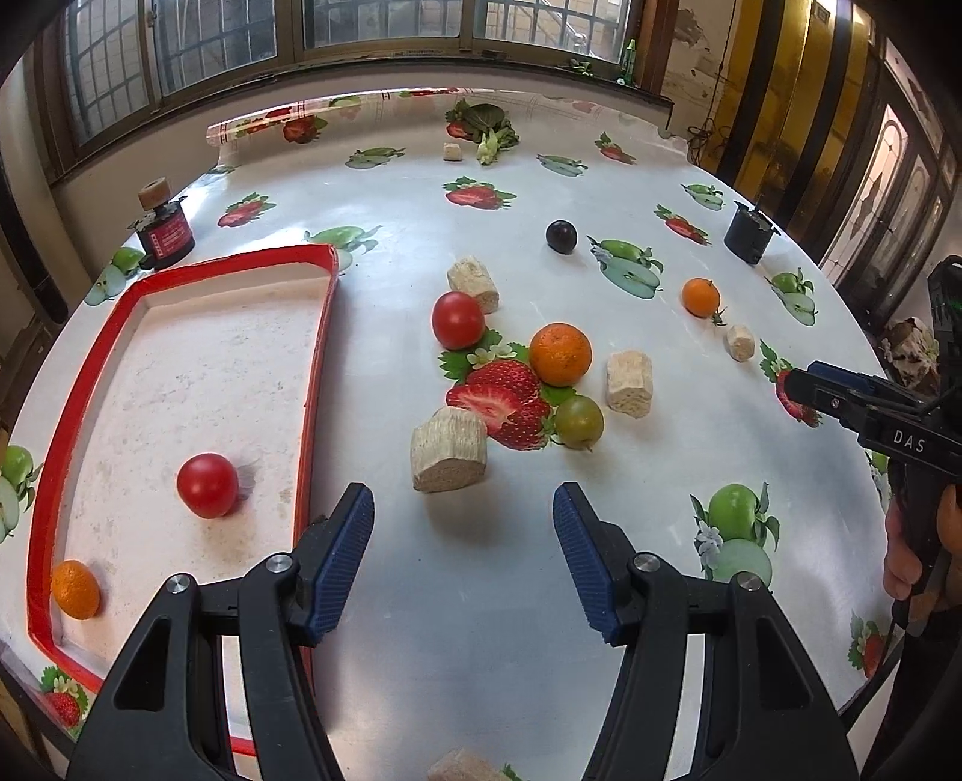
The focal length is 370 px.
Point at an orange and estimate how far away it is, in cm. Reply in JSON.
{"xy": [559, 356], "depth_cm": 19.3}
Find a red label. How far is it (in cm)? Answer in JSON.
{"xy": [168, 237], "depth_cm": 26.0}
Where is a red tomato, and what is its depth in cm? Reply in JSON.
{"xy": [205, 478], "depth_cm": 13.8}
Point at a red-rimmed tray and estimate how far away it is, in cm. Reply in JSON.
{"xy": [208, 340], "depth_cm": 21.8}
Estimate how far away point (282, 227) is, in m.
0.310
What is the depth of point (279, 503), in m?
0.161
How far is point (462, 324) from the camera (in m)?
0.208
